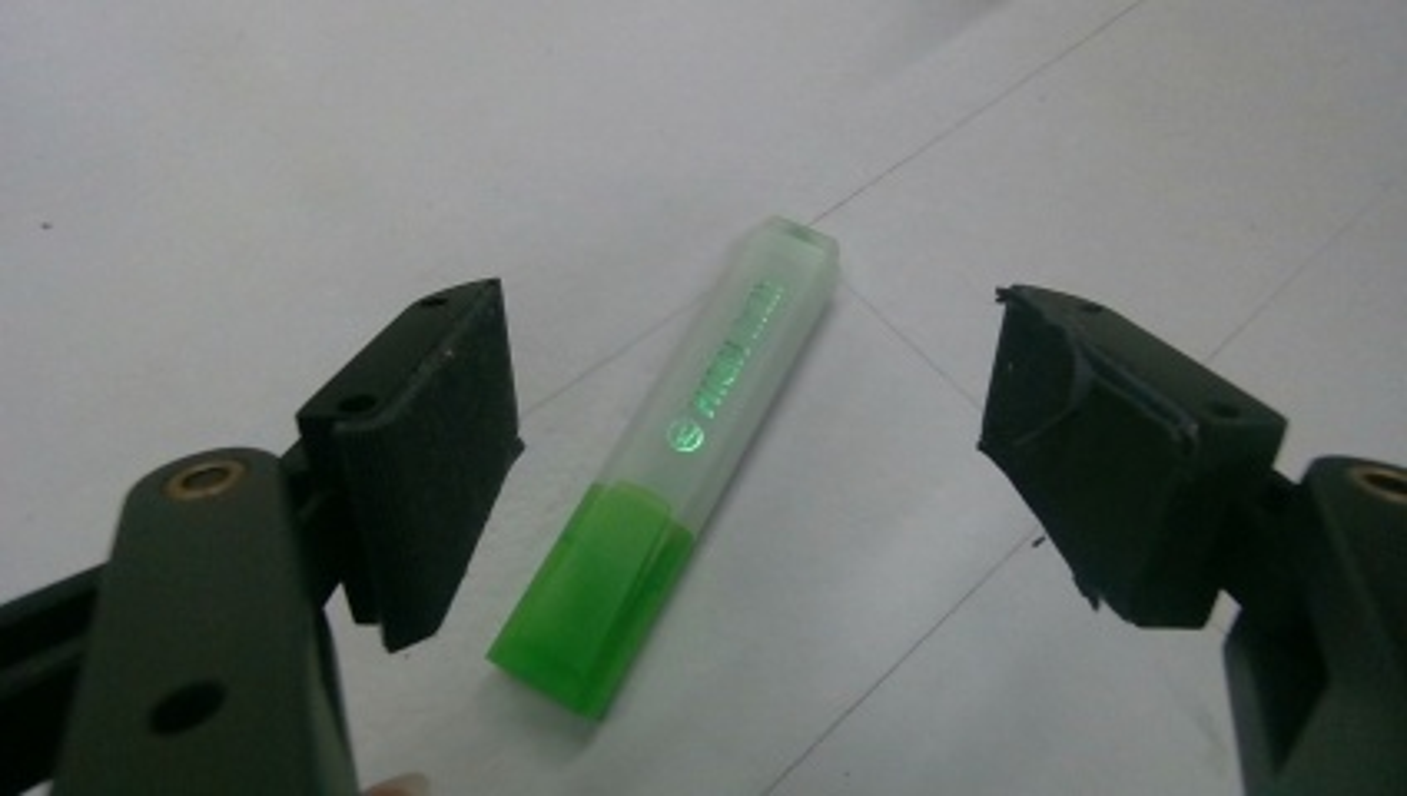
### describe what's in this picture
A highlighter with a green cap and a translucent body lies on a white surface marked with thin lines, between two black gripper jaws.

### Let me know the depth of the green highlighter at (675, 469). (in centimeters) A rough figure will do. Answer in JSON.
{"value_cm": 15}

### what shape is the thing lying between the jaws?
It's a long, flat-sided bar with squared-off ends.

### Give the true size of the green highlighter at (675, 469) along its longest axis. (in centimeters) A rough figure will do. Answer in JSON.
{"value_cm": 12}

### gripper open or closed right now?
Open, jaws apart

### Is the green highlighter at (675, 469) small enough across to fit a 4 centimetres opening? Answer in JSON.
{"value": true}

